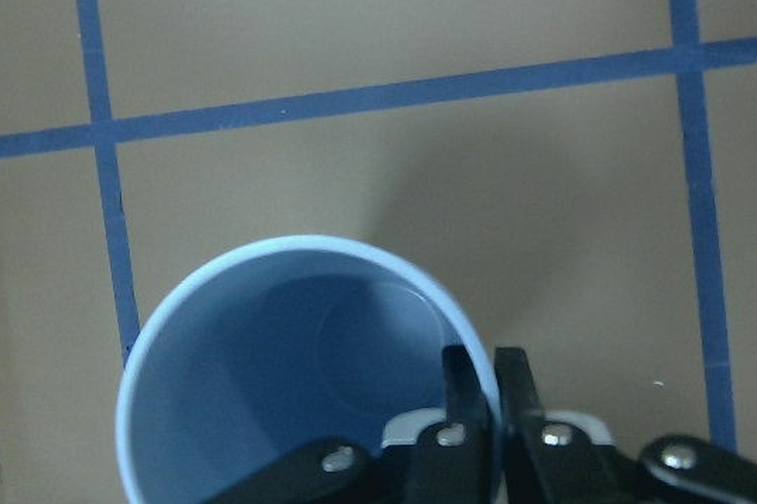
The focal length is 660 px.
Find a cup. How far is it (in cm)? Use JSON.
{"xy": [294, 340], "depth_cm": 22.3}
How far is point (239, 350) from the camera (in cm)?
19.2
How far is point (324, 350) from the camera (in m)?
0.240
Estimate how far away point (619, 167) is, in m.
0.250
